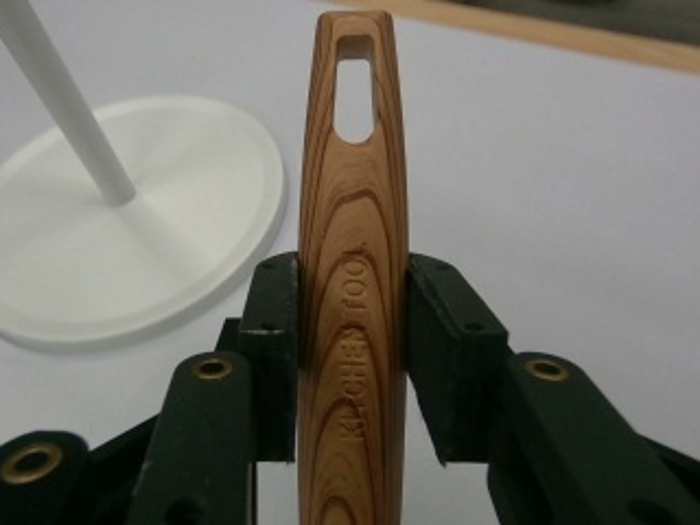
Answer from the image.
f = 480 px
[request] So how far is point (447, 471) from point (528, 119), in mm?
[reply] 237 mm.
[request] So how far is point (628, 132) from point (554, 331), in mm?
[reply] 162 mm.
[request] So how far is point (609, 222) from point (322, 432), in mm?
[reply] 240 mm.
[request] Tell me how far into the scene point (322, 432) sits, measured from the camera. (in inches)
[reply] 3.7 in.
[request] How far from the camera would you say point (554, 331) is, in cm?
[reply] 23.5 cm.
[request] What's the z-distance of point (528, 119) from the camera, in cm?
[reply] 32.9 cm.
